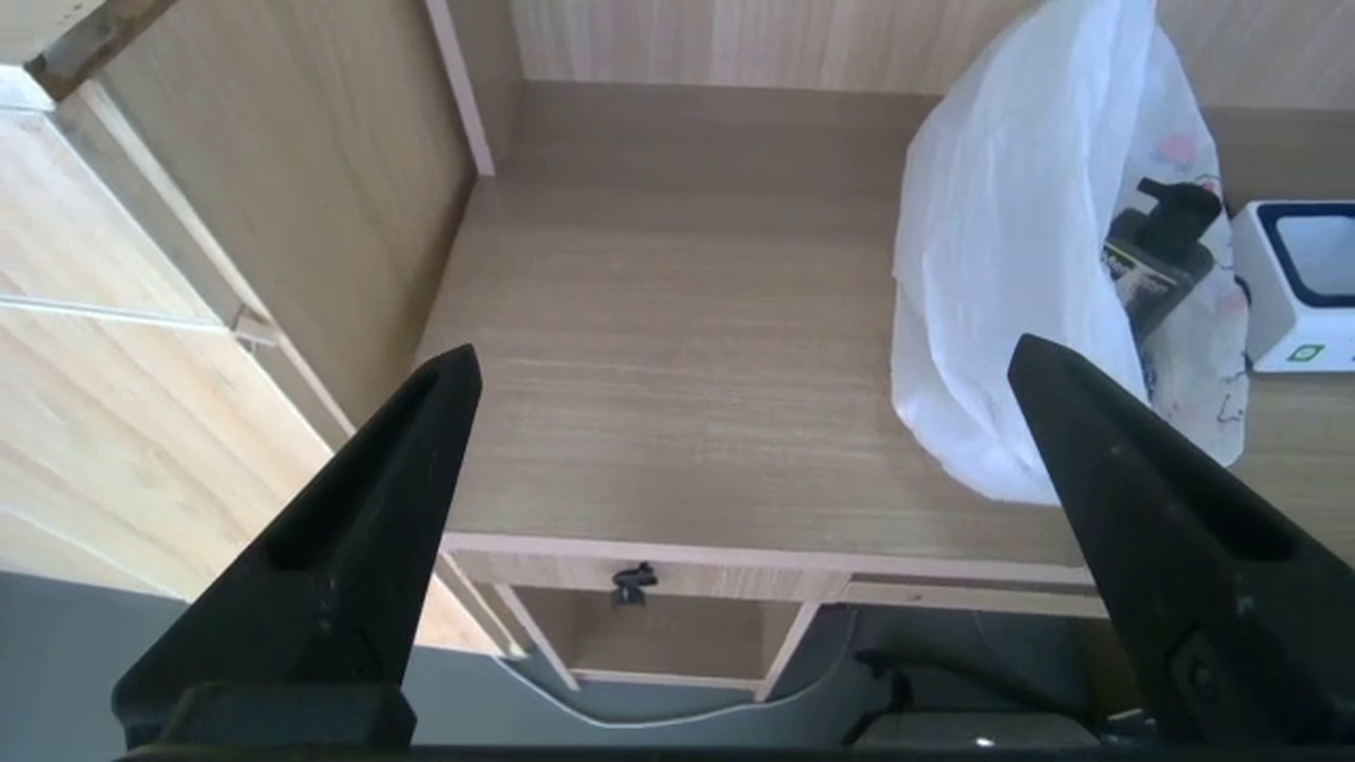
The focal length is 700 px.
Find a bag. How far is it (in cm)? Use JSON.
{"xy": [1061, 233], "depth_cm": 34.3}
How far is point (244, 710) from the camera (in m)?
0.064
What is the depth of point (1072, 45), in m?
0.362
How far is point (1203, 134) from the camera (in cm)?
47.1
